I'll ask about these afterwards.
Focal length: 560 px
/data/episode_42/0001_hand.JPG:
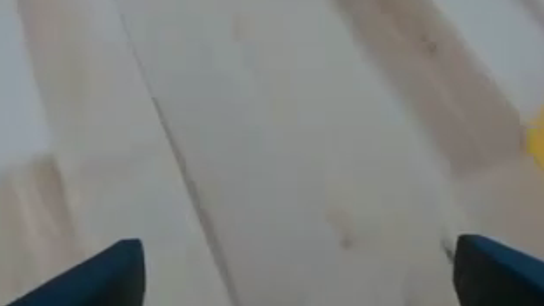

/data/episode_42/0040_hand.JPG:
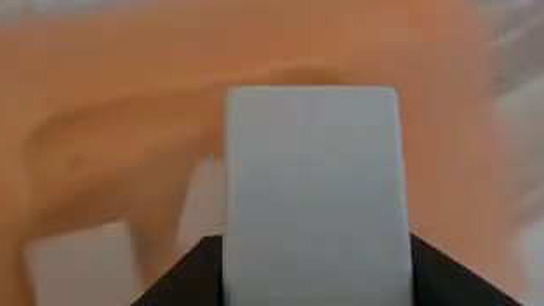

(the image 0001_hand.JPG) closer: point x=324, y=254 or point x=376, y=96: Point x=324, y=254
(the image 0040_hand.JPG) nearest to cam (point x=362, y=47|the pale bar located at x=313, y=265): The pale bar located at x=313, y=265
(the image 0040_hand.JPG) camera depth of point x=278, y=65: 0.182 m
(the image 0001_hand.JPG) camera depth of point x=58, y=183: 0.213 m
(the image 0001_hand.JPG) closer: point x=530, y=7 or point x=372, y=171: Point x=372, y=171
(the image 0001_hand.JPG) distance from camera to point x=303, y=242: 0.202 m
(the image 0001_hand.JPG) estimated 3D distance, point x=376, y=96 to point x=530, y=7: 0.089 m
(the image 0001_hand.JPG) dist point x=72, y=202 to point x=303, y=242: 0.088 m
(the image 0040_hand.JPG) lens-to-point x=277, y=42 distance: 0.183 m
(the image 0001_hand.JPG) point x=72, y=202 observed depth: 0.209 m
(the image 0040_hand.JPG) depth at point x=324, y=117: 0.093 m
